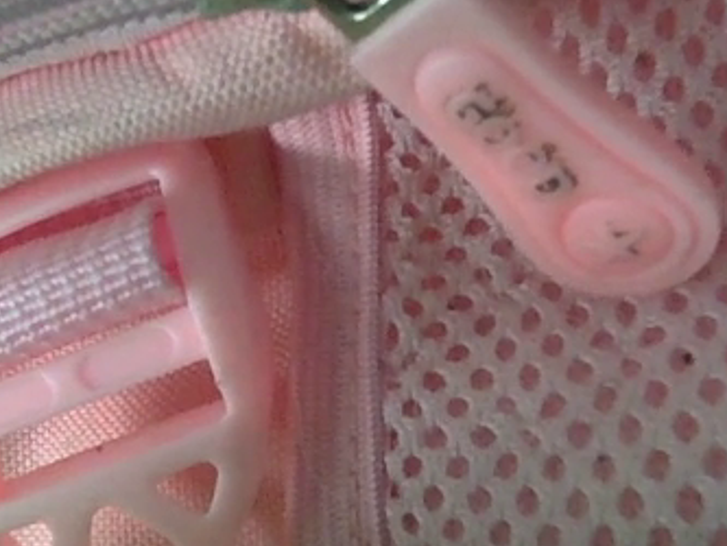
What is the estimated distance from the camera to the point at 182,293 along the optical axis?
6.7 cm

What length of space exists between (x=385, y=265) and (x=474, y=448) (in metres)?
0.017

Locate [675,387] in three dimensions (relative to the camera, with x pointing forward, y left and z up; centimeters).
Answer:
(6.4, -2.3, -0.8)

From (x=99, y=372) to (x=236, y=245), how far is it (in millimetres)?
15

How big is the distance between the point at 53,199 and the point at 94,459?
22 mm

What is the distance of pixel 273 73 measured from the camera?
6.3 centimetres

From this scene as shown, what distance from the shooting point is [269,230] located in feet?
0.242

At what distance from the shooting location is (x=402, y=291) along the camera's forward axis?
0.072m

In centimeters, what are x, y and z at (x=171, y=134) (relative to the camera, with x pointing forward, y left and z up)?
(6.7, 1.5, 1.1)

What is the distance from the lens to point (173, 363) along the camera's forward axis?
0.068 metres

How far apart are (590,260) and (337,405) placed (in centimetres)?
2.4

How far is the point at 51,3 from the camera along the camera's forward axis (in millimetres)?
62

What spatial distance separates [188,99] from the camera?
65 mm

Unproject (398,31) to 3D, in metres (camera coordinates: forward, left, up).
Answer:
(0.055, -0.002, 0.015)

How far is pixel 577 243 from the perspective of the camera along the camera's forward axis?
6.2 cm

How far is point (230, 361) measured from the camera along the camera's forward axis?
6.9cm
